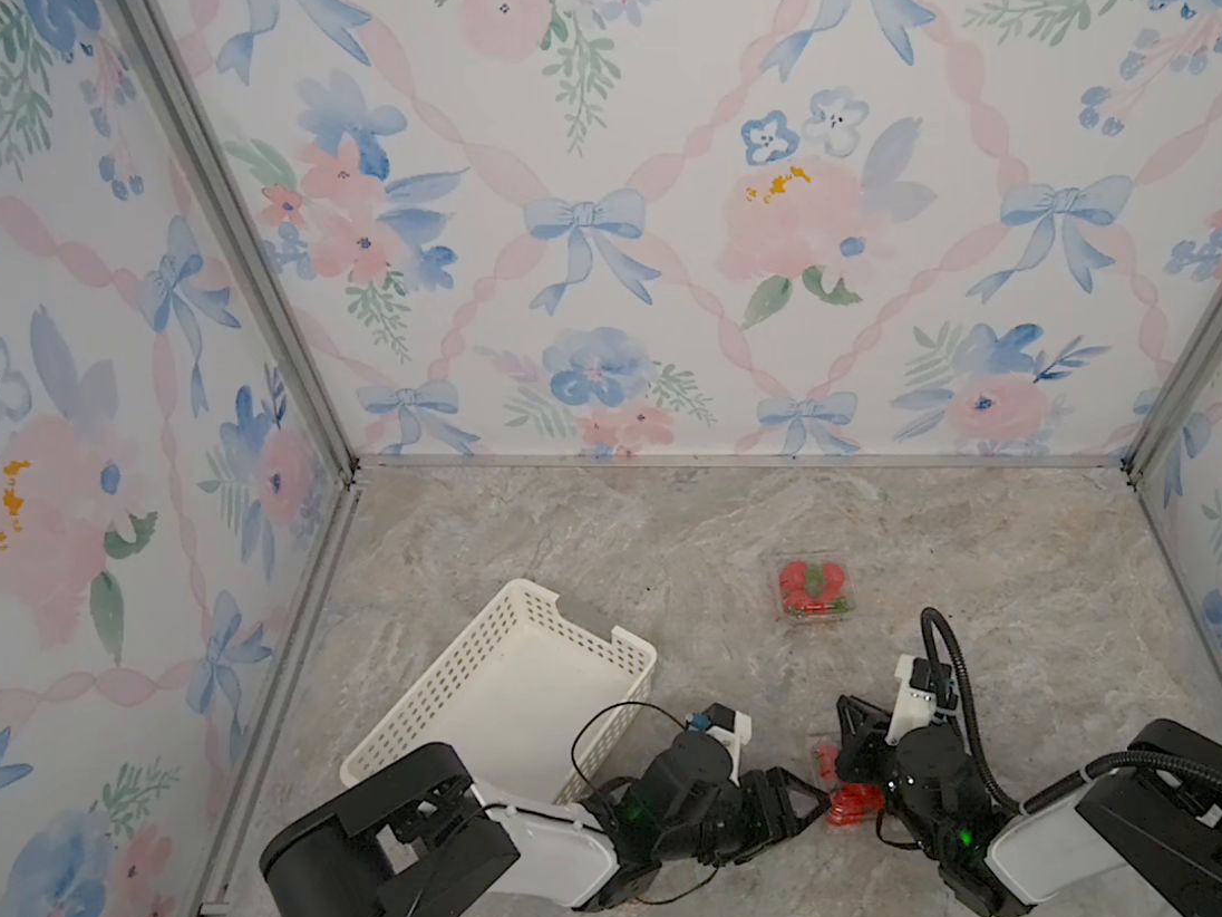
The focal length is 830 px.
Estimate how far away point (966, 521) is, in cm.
117.0
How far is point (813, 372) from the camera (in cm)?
115.7
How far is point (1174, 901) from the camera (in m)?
0.504
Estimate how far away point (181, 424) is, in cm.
88.5
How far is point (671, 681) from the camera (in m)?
1.006
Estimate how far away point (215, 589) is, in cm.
95.1
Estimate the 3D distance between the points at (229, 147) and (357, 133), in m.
0.145
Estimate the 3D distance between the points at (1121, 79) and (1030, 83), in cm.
9.1
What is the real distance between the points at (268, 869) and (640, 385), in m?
0.820
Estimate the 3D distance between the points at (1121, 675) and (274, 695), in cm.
104.7
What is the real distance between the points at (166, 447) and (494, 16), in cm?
54.4
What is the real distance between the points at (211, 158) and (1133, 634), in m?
1.206
